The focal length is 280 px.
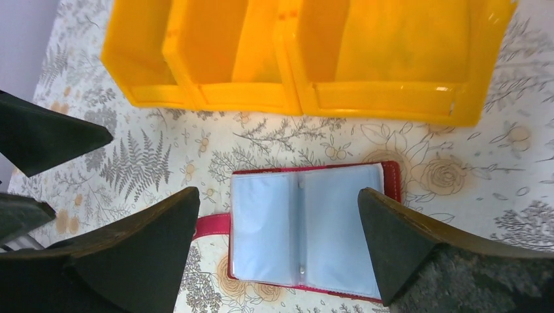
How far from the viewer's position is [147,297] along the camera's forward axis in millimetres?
93

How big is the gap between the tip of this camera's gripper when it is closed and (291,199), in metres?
0.097

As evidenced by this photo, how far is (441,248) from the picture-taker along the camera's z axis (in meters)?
0.073

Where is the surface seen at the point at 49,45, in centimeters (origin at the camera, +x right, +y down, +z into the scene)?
(-49.2, -24.5, 59.6)

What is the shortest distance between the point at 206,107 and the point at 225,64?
0.055 m

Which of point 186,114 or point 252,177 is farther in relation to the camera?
point 186,114

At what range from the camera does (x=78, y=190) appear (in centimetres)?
44.6

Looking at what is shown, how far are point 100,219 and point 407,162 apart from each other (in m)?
0.411

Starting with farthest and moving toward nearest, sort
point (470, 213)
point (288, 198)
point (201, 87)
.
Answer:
point (201, 87)
point (288, 198)
point (470, 213)

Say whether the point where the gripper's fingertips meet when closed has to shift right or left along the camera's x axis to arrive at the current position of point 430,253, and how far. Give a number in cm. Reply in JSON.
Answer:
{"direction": "right", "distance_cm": 4.3}

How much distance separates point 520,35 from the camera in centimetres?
19.0

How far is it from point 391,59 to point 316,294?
0.203 metres

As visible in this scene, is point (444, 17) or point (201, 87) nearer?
point (444, 17)

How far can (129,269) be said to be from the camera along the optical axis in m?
0.082

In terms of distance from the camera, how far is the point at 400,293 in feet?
0.322

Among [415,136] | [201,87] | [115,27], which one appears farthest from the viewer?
[115,27]

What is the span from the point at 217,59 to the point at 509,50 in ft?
0.802

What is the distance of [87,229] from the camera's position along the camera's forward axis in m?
0.415

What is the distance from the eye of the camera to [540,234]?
0.170 meters

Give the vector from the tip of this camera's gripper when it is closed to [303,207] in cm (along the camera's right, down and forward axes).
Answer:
(2.1, 2.2, 9.0)

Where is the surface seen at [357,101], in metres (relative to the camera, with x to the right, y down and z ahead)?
(0.055, -0.041, 0.198)

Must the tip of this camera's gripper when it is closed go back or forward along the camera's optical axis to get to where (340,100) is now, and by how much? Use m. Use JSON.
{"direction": "forward", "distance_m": 0.055}

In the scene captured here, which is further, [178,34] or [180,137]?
[180,137]

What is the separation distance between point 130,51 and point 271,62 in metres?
0.176

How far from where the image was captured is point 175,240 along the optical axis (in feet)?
0.384

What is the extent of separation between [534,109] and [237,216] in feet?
0.765

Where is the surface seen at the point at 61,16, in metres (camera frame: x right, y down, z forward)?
(-0.456, -0.300, 0.584)
